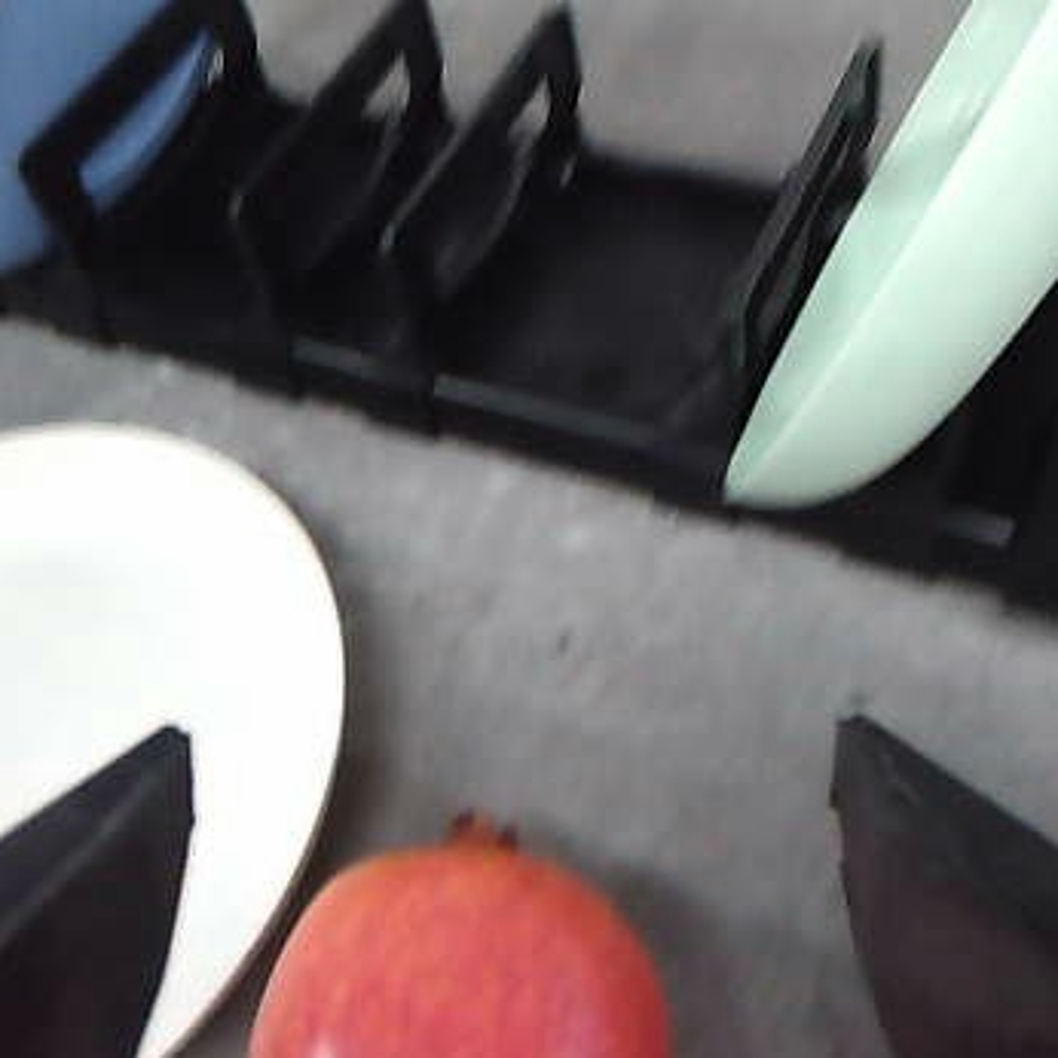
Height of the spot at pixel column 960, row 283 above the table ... 0.133 metres
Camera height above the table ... 0.302 metres
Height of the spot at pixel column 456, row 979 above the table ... 0.072 metres
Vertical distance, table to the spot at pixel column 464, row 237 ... 0.031 metres
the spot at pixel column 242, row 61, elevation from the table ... 0.037 metres
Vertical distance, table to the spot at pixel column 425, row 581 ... 0.000 metres
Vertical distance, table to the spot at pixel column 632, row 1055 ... 0.055 metres
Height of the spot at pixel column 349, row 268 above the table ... 0.018 metres
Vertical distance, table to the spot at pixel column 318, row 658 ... 0.019 metres
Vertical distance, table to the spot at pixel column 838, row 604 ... 0.000 metres
